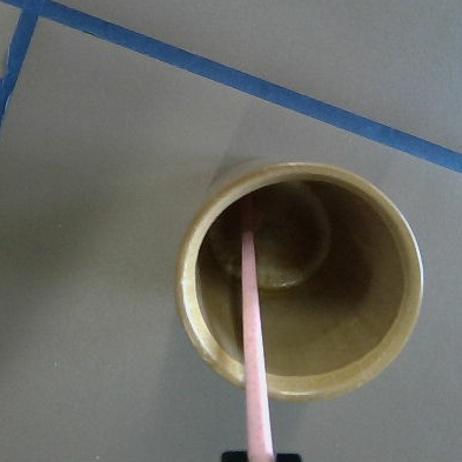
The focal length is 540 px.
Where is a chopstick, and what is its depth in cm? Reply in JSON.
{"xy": [249, 310], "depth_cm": 20.6}
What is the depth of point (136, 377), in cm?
32.1
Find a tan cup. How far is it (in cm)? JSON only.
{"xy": [357, 305], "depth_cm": 23.2}
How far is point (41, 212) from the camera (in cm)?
31.3
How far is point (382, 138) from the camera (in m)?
0.306
